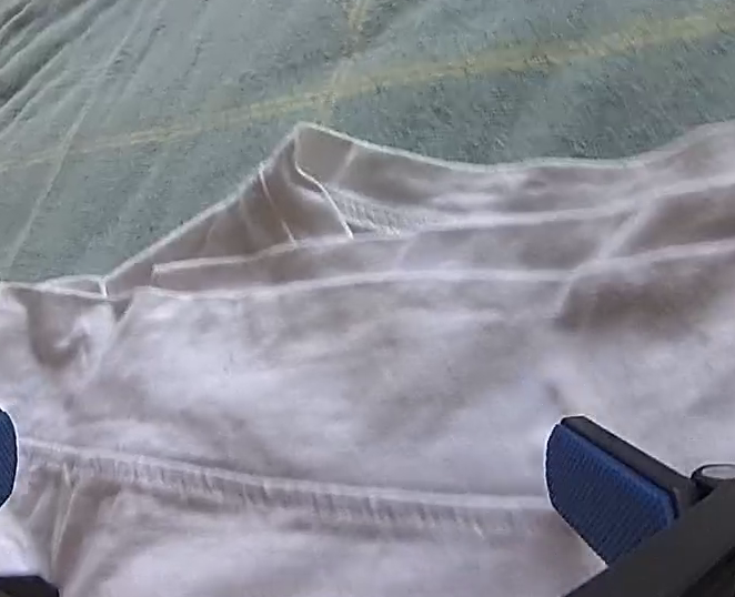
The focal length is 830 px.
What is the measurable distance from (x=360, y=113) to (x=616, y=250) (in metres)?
0.10

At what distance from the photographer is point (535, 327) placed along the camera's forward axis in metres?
0.17

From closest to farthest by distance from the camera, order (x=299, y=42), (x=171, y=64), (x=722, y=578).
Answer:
(x=722, y=578) → (x=299, y=42) → (x=171, y=64)

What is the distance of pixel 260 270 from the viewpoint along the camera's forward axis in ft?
0.74

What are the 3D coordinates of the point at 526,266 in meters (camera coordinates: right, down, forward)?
(0.035, -0.007, 0.182)

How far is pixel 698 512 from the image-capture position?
3.32 inches

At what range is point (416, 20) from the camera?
0.25 meters

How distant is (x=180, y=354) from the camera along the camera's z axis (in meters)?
0.23

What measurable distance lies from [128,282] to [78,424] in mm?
53

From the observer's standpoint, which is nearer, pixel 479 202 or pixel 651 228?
pixel 651 228

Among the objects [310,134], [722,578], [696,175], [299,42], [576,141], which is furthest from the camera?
[299,42]

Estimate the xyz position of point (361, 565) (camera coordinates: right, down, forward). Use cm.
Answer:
(-0.1, 5.6, 16.7)

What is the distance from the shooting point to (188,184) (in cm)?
27.8

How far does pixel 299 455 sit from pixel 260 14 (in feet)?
0.60

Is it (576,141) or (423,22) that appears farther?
(423,22)

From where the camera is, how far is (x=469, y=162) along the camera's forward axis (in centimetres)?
20.9

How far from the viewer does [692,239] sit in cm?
15.7

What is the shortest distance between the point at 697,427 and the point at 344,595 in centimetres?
7.8

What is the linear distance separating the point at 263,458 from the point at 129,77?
0.719 feet

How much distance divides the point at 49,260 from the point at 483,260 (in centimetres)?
19.7

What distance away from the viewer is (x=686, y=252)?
0.514 ft

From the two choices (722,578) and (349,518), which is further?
(349,518)

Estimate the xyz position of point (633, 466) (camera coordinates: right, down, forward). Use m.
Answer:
(0.038, 0.024, 0.113)
